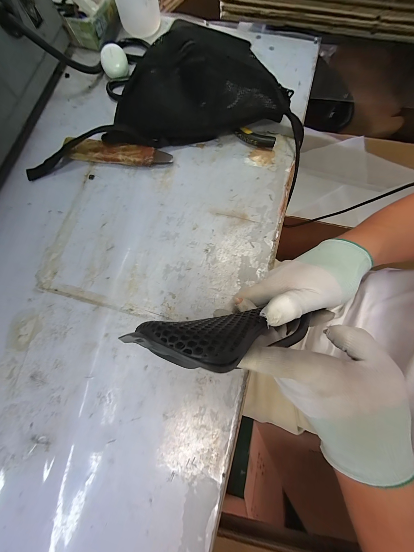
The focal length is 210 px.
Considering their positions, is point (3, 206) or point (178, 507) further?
point (3, 206)

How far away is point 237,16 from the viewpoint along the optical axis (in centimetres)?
40.6

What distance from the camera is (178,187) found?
1.124 feet

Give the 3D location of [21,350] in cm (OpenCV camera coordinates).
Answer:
(-26.2, 10.6, 29.1)

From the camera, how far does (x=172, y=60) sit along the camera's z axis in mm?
303

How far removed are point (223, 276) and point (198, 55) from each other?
0.315 m

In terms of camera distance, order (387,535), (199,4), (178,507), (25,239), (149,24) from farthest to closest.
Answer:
(199,4), (149,24), (25,239), (178,507), (387,535)

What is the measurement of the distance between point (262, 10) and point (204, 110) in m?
0.273

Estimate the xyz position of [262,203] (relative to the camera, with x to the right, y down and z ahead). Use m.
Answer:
(0.090, -0.117, 0.332)

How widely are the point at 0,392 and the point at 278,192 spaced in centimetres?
49.8

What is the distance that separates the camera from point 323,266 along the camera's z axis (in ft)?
0.695

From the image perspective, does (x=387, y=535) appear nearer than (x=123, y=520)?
Yes

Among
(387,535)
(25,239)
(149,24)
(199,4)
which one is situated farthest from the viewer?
(199,4)

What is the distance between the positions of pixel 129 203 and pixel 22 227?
0.576 feet

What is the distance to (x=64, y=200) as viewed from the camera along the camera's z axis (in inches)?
13.49

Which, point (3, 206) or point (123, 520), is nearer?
point (123, 520)

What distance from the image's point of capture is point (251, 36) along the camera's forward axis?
0.405 meters

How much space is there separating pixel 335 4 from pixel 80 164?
533 mm

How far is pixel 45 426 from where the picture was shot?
10.57 inches

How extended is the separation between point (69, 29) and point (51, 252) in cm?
43.4

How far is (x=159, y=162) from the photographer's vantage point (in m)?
0.343

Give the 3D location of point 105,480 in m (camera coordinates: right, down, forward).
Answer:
(-0.126, 0.255, 0.257)

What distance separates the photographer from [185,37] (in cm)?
28.5
